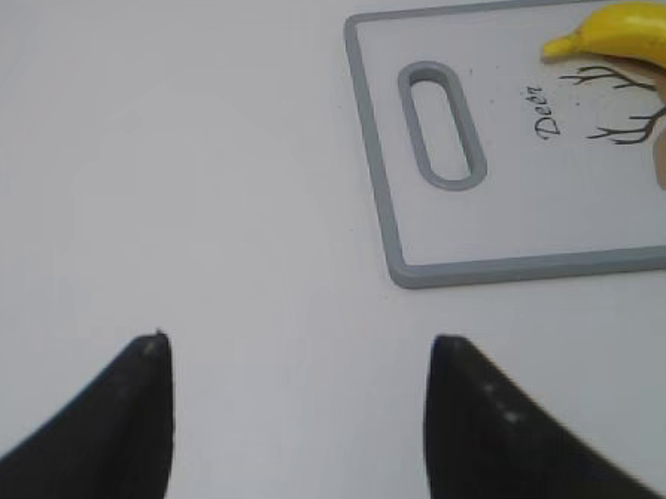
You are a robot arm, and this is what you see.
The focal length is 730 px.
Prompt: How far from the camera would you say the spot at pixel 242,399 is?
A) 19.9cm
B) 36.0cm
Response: B)

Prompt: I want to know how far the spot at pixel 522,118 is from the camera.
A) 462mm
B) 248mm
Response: A)

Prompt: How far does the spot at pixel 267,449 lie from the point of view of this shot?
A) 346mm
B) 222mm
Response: A)

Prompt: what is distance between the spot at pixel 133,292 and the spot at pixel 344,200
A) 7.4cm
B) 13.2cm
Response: B)

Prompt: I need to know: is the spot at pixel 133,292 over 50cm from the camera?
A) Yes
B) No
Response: B)

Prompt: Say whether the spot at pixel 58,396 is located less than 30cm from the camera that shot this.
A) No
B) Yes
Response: A)

